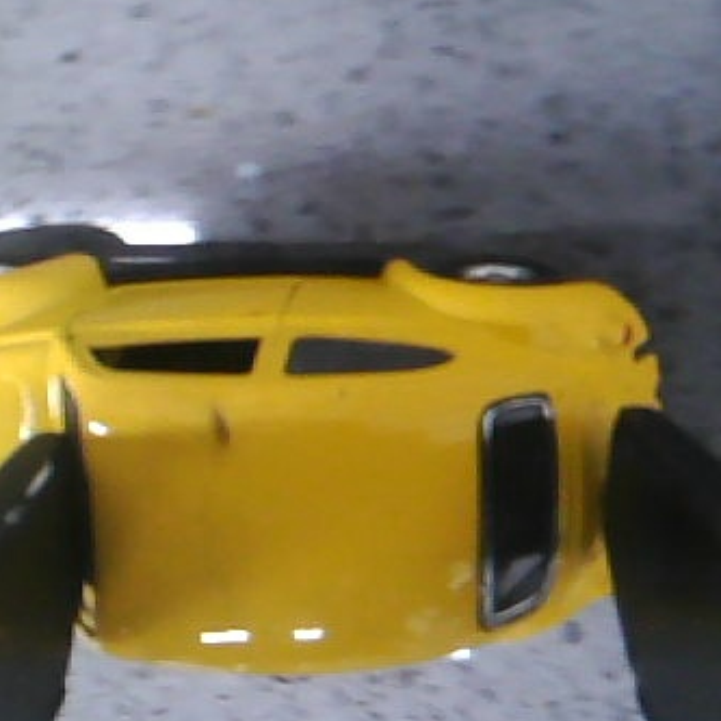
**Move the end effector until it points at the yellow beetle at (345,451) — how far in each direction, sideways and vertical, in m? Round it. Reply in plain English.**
It needs 0.00 m to the left and 0.01 m up.

